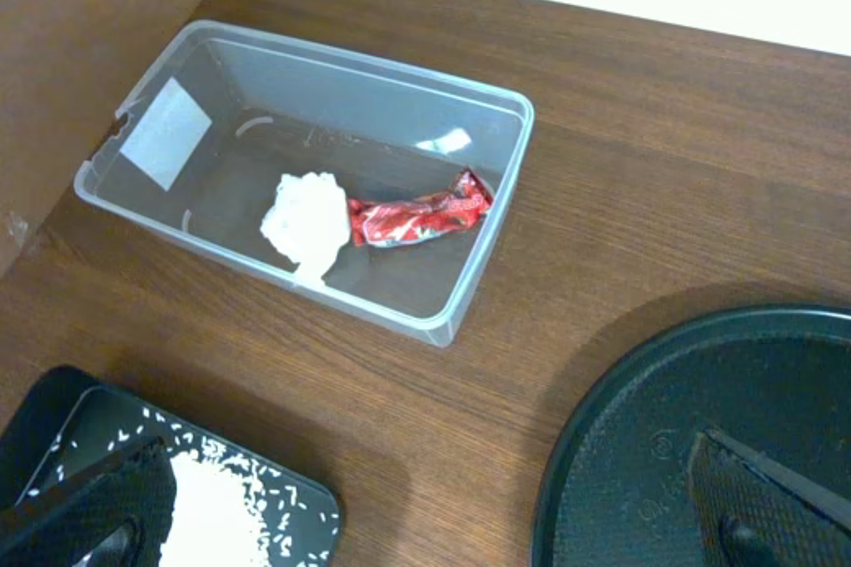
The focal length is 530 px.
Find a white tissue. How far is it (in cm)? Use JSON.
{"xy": [305, 228], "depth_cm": 44.4}
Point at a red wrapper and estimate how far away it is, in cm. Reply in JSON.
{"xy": [406, 222], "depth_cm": 43.1}
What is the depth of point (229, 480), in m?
0.39
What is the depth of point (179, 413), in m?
0.42
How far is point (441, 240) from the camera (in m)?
0.45
